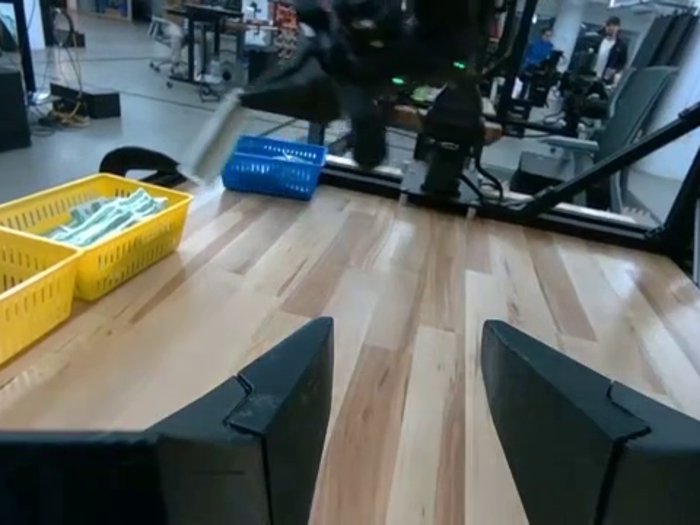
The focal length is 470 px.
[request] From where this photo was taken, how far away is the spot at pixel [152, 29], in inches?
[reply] 184.8
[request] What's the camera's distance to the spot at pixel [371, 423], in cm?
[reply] 31.8
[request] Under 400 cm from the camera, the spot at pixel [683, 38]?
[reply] yes
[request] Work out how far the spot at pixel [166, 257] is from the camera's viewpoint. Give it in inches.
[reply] 19.1
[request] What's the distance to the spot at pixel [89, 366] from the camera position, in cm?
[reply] 33.2
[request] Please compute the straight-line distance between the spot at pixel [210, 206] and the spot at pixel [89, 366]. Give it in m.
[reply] 0.323
